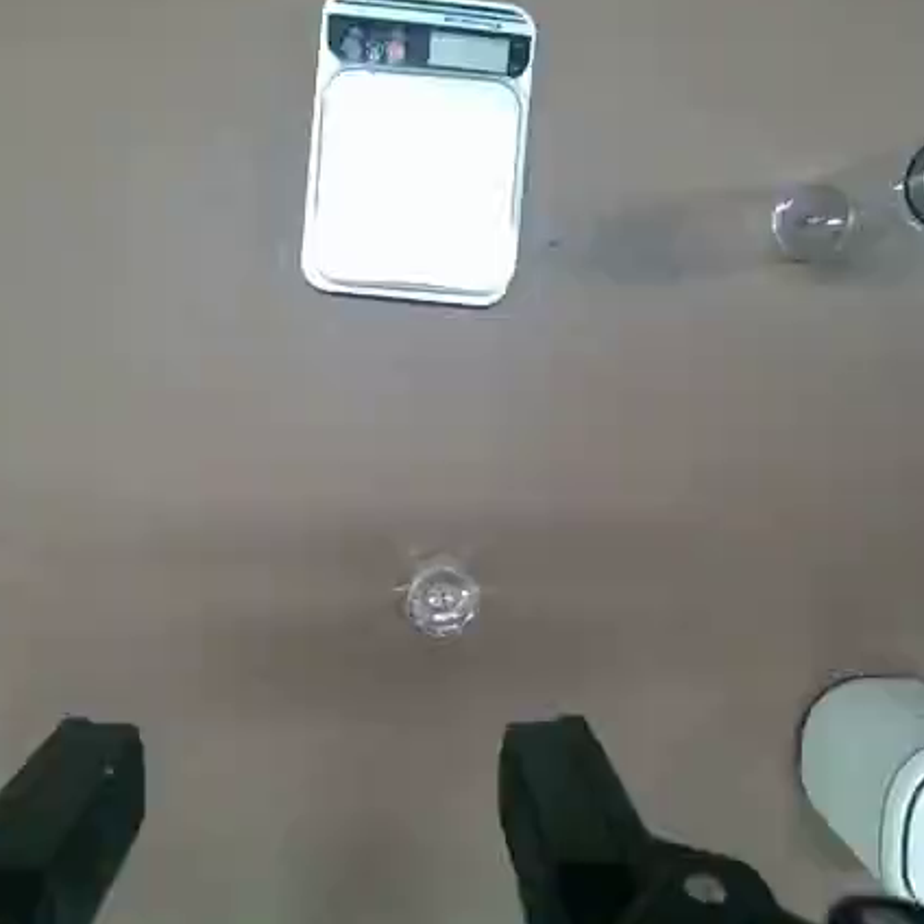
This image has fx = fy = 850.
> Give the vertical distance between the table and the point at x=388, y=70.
~1 inch.
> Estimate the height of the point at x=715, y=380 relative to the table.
~0 inches.
